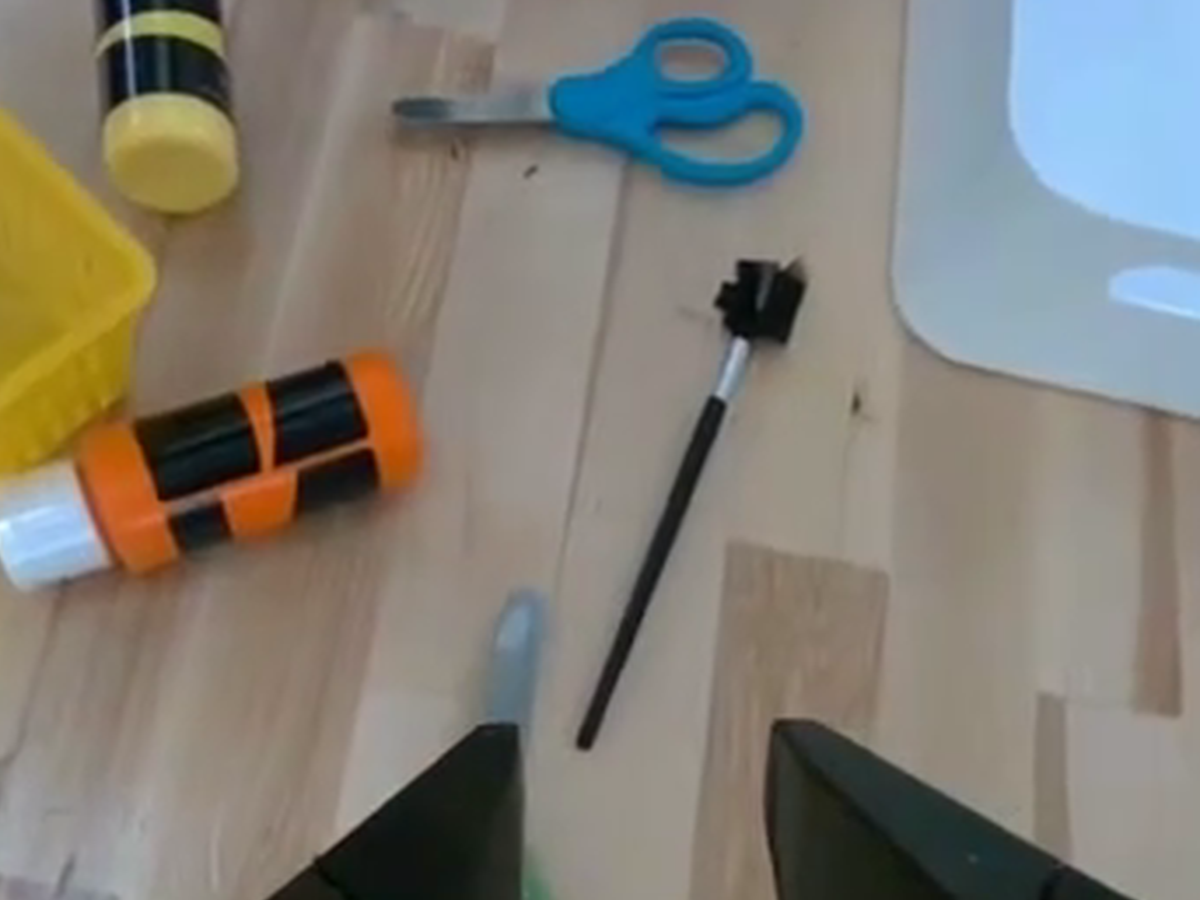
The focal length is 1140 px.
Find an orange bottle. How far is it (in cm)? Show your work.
Position in the image: (180, 481)
Edges: (183, 409), (223, 540)
Size in pixels = sqrt((223 - 183)**2 + (540 - 409)**2) = 137 px
Real size ~ 3.1 cm
Depth = focal length * real size / size in pixels = 1140 * 3.1 / 137 = 25.8 cm
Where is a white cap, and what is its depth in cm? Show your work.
Position in the image: (40, 523)
Edges: (24, 474), (62, 579)
Size in pixels = sqrt((62 - 24)**2 + (579 - 474)**2) = 112 px
Real size ~ 2.5 cm
Depth = focal length * real size / size in pixels = 1140 * 2.5 / 112 = 25.4 cm
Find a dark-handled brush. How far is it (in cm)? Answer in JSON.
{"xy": [764, 295], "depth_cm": 32.6}
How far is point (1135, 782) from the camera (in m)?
0.303
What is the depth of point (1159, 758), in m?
0.306
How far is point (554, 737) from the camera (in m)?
0.283
